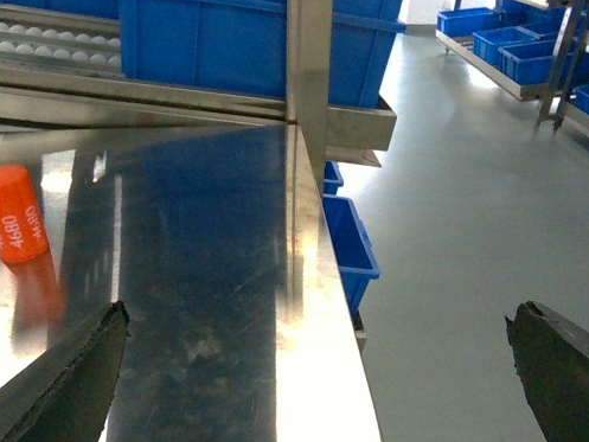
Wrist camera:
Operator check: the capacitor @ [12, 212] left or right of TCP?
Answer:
For the capacitor @ [12, 212], it's left.
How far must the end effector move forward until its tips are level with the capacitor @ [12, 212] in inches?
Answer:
Approx. 11.2 in.
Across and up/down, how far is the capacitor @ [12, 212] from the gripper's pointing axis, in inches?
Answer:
Move 9.8 in left and 5.8 in down.
